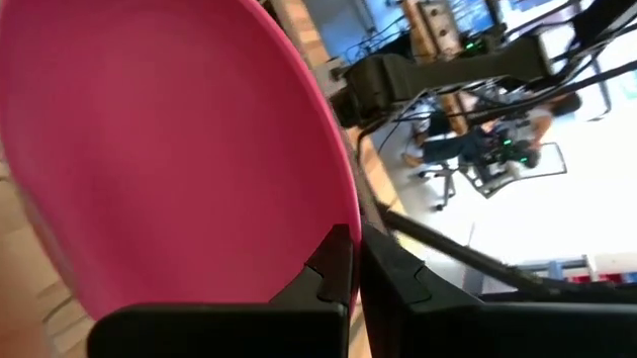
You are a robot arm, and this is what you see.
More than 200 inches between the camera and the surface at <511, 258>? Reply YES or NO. NO
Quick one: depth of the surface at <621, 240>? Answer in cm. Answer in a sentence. Looking through the camera, the surface at <621, 240> is about 302.2 centimeters away.
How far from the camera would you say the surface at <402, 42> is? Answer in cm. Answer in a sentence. Looking through the camera, the surface at <402, 42> is about 203.6 centimeters away.
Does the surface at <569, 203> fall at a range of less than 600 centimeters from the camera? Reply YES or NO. YES
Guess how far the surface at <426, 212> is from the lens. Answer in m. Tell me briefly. The surface at <426, 212> sits 2.737 meters from the camera.
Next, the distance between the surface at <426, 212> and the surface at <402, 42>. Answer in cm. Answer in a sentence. A straight line from the surface at <426, 212> to the surface at <402, 42> would be 138.4 centimeters long.
